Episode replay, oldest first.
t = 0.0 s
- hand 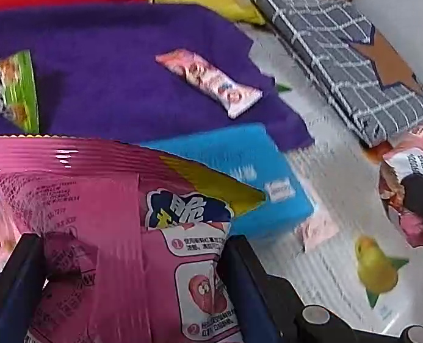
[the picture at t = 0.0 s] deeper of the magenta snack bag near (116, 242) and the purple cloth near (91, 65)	The purple cloth
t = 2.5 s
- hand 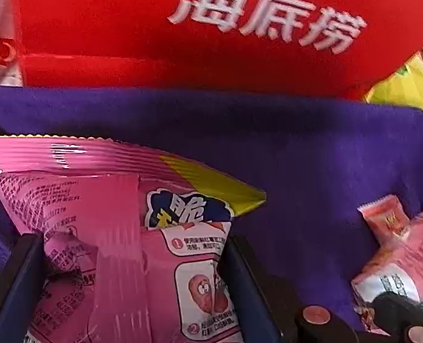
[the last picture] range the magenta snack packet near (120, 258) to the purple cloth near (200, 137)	4.8 inches
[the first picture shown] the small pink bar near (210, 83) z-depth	14.2 inches
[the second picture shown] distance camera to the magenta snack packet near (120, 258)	3.9 inches
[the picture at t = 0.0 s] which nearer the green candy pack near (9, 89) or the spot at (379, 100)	The green candy pack near (9, 89)
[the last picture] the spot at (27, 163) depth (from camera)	4.4 inches
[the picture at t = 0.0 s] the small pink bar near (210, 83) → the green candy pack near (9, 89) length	7.4 inches
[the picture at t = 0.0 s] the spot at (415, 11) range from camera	22.5 inches
